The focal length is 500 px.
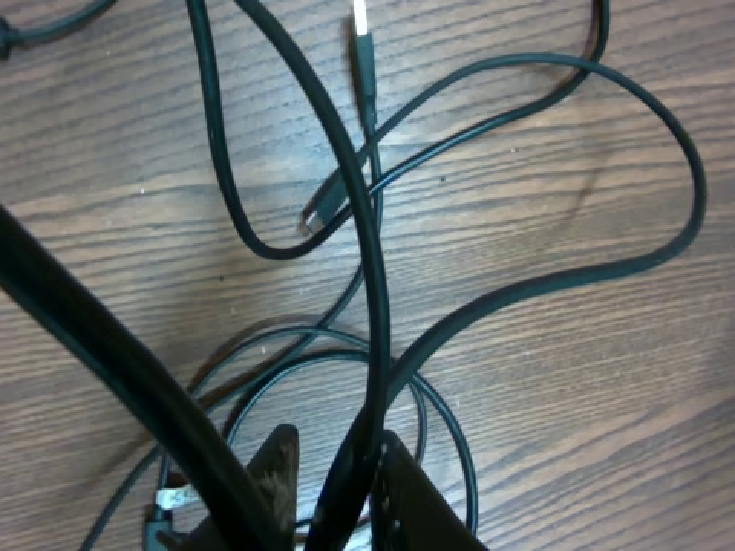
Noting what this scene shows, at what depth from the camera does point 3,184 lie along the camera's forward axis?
0.199 metres

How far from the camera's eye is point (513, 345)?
9.77 inches

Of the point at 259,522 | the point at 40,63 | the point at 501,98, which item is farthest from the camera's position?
the point at 501,98

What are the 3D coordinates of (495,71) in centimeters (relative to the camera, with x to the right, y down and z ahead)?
(5.9, -9.5, 23.4)

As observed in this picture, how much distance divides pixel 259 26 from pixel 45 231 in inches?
4.98

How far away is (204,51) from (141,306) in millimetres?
114

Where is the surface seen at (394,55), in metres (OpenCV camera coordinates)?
(0.012, -0.099, 0.224)

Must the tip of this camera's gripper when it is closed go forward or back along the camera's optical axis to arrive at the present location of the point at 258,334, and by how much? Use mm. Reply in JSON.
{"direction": "forward", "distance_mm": 129}

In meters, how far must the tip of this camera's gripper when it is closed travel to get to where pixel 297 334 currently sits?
0.136

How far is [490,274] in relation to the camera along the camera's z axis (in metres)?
0.242

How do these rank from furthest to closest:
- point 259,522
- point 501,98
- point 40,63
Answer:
point 501,98 → point 40,63 → point 259,522

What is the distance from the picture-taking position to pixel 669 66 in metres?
0.250

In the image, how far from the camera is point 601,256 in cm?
25.2

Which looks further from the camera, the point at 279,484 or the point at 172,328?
the point at 172,328

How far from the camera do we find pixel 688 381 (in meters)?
0.269

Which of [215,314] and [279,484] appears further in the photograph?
[215,314]

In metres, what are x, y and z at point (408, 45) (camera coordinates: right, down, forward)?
(0.018, -0.104, 0.225)

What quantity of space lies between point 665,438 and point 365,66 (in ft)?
0.800

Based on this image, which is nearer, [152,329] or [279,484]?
[279,484]

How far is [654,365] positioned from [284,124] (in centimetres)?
22.2

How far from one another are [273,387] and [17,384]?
11.1 cm

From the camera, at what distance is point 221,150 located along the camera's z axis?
21.3 centimetres

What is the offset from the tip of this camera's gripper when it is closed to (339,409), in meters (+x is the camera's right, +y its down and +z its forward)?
(-0.008, 0.029, 0.140)

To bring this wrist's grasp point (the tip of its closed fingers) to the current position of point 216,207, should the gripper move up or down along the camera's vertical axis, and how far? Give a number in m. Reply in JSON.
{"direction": "up", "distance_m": 0.064}

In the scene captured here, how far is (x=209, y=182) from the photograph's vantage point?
0.214m

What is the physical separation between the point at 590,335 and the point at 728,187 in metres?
0.105

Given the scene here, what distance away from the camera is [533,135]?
0.787ft
